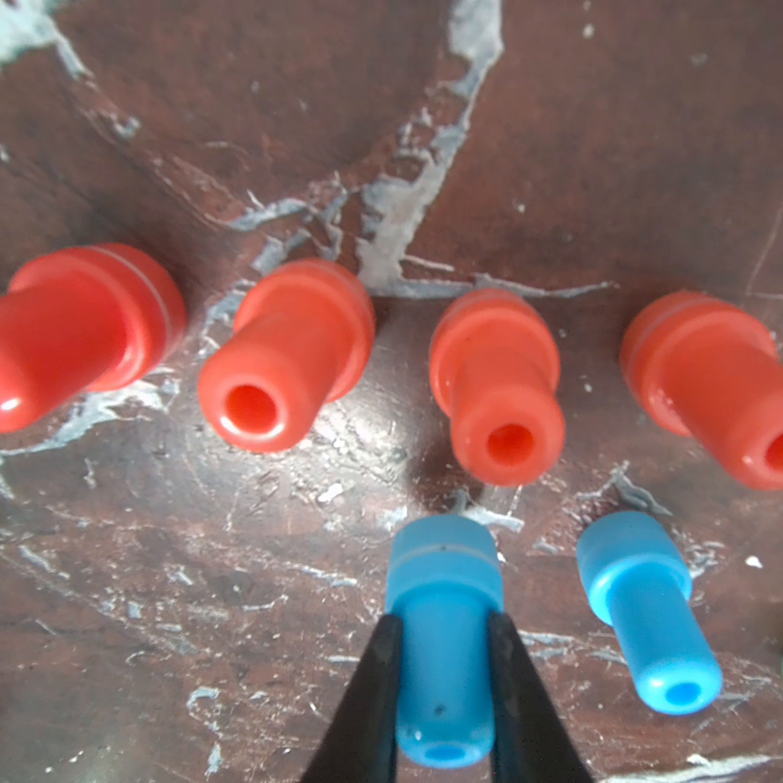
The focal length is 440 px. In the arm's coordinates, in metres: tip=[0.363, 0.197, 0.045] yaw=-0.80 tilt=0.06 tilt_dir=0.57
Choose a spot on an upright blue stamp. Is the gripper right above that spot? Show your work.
Upright blue stamp: pixel (444, 575)
Where the gripper would land: (444, 635)
Offset right in the image ~ 0.001 m
Offset up in the image ~ 0.013 m
Image right, in the arm's axes = (cos(yaw), sin(yaw)) = (cos(-0.80), sin(-0.80)) = (0.697, -0.717)
Image up, in the arm's axes = (-sin(yaw), cos(yaw)) = (0.717, 0.697)
Move = offset right * image right + offset up * image up = 0.001 * (0.697, -0.717) + 0.013 * (0.717, 0.697) = (0.010, 0.008) m
New position = tip + move = (0.363, 0.197) + (0.010, 0.008) = (0.373, 0.205) m
Length of the move = sqrt(0.010**2 + 0.008**2) = 0.013 m
Lined up (within 0.02 m)? 0.013 < 0.02, so yes
